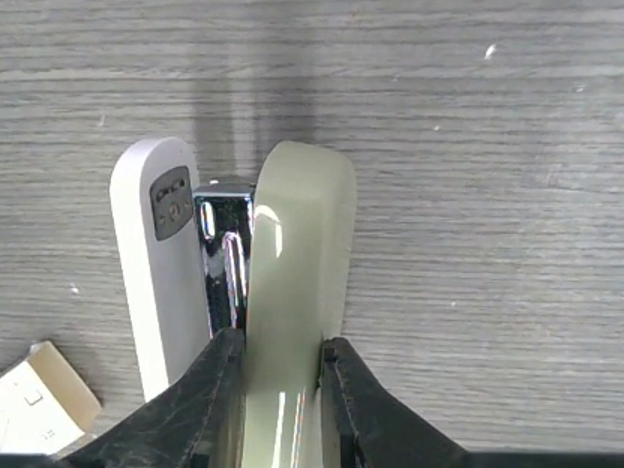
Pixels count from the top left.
The range from the camera to the surface at [107, 254] is 207 millimetres.
The range from the camera to the stapler at pixel [302, 255] is 131 millimetres.
The range from the camera to the surface at [218, 75] is 189 millimetres.
